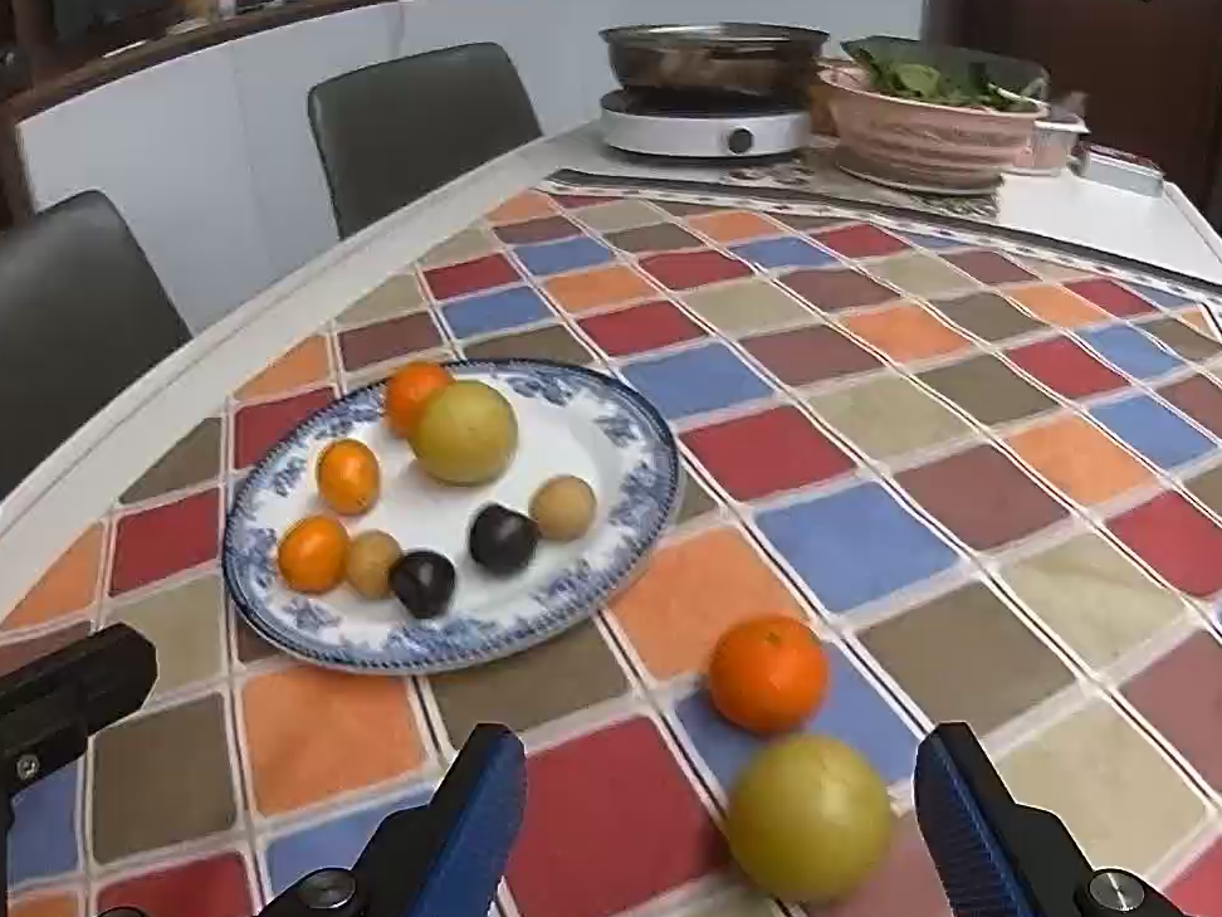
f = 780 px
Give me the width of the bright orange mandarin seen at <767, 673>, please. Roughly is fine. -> Just about 4 cm.
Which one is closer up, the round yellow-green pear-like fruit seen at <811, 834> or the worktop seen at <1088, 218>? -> The round yellow-green pear-like fruit is nearer the lens.
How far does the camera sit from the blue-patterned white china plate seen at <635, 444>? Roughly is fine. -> The camera is 36 cm from the blue-patterned white china plate seen at <635, 444>.
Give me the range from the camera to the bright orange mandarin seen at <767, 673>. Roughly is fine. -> Looks like 24 cm.
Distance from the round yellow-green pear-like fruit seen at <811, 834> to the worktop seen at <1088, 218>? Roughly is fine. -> Looks like 79 cm.
